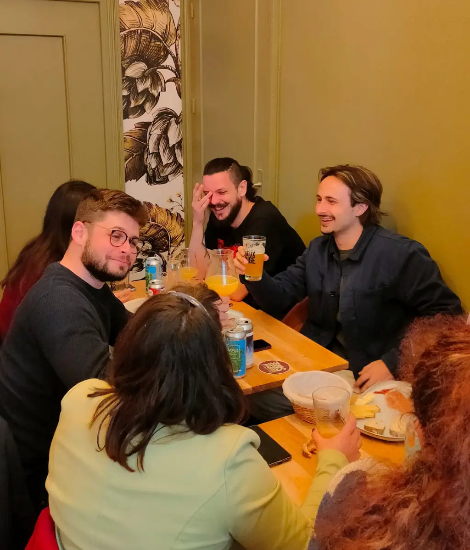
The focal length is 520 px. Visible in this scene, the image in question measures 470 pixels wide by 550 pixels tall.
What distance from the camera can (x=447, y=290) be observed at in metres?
2.02

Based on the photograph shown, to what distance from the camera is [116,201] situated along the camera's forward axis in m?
1.71

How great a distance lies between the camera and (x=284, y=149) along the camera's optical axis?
308cm

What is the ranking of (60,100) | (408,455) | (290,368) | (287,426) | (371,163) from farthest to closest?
(60,100) > (371,163) > (290,368) > (287,426) > (408,455)

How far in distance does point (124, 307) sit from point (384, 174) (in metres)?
1.31

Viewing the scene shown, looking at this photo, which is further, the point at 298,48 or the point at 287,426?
the point at 298,48

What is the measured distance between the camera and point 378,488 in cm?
80

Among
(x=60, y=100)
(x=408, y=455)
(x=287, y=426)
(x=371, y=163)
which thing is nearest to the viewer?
(x=408, y=455)

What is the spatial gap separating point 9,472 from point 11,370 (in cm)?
38

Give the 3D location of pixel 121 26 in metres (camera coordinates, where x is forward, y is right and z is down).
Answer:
(3.63, -0.79, -1.73)

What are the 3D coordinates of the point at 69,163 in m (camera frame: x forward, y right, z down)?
(3.70, -1.17, -0.79)

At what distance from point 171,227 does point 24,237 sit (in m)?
1.11

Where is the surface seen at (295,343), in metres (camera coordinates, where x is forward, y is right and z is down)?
(1.89, 0.22, 0.25)

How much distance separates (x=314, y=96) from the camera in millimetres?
2758

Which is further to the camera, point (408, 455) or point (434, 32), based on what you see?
point (434, 32)

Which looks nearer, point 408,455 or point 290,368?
point 408,455

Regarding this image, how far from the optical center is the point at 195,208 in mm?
2768

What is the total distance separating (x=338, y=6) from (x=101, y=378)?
2114 mm

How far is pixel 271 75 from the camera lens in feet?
9.98

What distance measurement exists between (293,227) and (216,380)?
2.20 m

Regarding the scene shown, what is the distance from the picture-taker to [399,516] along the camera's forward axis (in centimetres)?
72

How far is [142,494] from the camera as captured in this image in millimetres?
924

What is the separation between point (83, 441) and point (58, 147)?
120 inches
